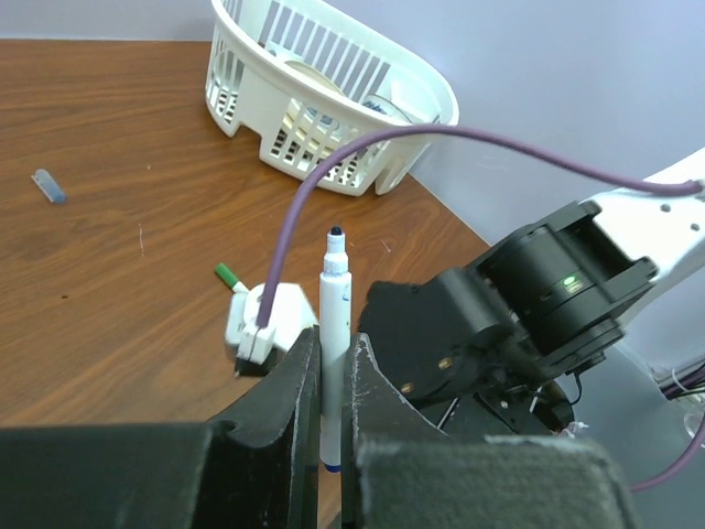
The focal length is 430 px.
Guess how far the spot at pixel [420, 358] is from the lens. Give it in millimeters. Roughly 204 mm.
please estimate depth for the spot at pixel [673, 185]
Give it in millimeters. Roughly 248 mm.
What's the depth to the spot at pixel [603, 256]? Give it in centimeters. Roughly 25.0 cm.
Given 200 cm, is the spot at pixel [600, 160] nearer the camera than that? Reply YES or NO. YES.
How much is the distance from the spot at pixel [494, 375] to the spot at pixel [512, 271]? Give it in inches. Roughly 2.5 in.
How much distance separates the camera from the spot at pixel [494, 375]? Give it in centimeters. Roughly 24.5 cm.
